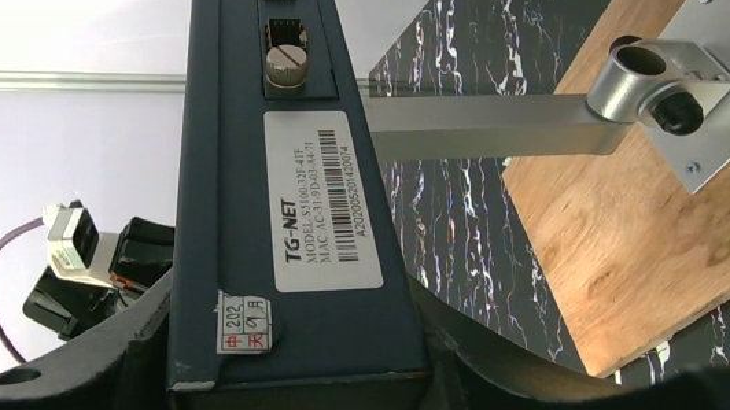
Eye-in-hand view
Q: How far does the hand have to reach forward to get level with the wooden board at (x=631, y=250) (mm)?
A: 142 millimetres
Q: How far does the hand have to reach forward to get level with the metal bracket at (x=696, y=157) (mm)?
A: 155 millimetres
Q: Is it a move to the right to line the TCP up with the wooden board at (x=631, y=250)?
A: yes
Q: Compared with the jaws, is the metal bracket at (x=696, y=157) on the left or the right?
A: right
